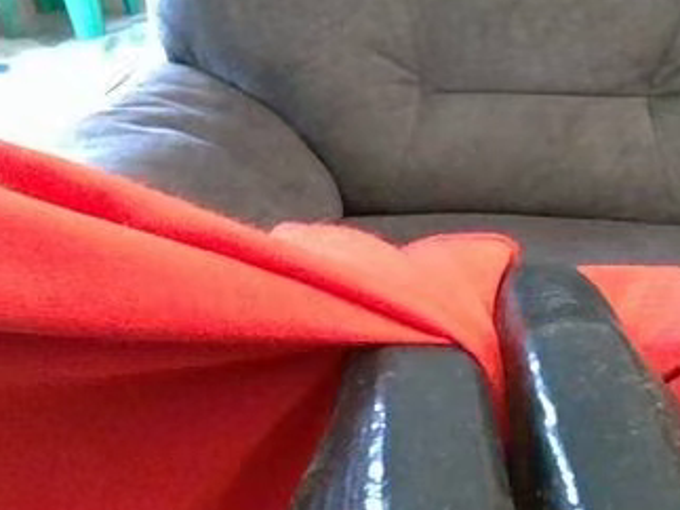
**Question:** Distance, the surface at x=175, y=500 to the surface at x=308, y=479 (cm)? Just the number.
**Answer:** 3.6

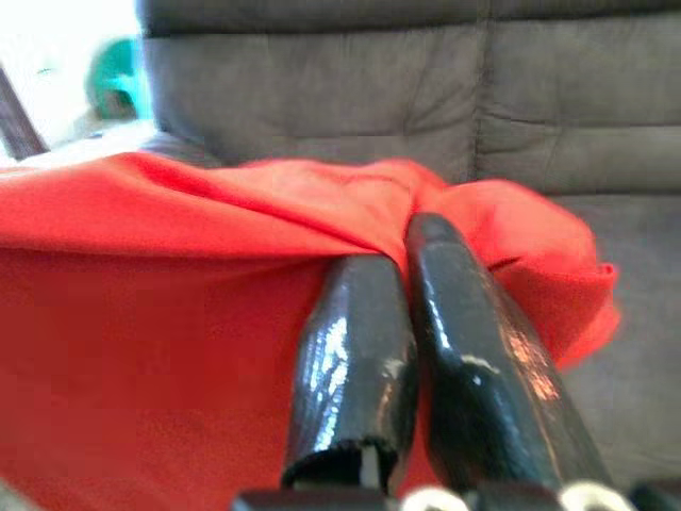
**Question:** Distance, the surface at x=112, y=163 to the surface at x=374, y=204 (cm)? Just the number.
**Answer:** 5.1

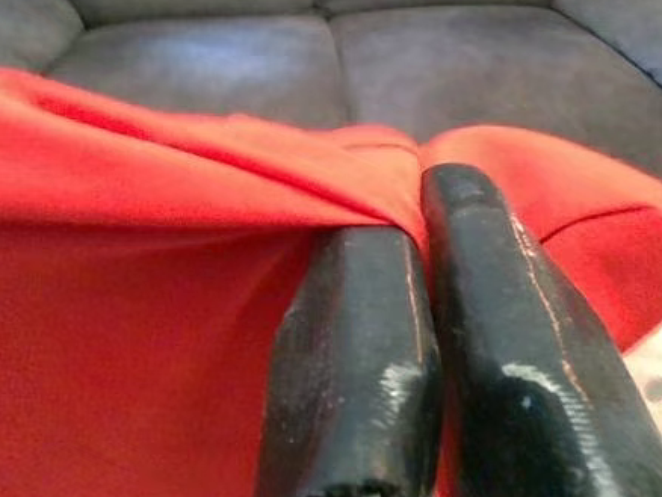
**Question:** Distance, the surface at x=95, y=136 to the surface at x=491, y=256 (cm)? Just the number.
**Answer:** 4.9

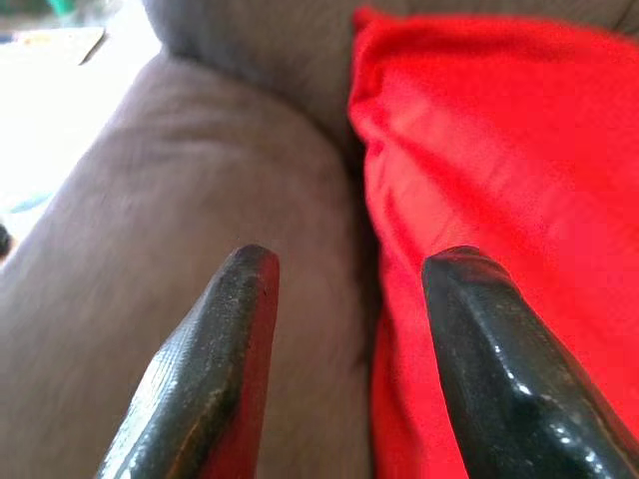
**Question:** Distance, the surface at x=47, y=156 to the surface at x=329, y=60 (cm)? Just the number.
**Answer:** 120.1

